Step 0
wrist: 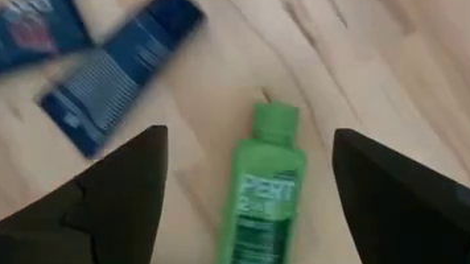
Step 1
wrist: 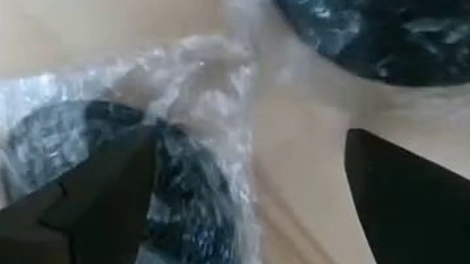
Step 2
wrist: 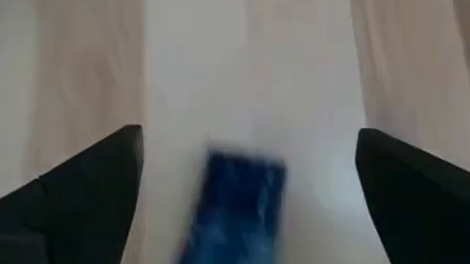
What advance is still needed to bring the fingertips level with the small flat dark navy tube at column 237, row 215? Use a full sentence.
In the gripper's forward direction, the gap from the tips to the small flat dark navy tube at column 237, row 215 measures 1.7 centimetres.
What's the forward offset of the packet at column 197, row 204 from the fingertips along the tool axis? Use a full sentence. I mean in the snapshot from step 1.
In the gripper's forward direction, the gap from the tips to the packet at column 197, row 204 measures 1.0 centimetres.
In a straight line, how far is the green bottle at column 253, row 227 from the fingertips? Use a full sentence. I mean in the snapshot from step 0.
The green bottle at column 253, row 227 sits 11.1 centimetres from the gripper's fingertips.
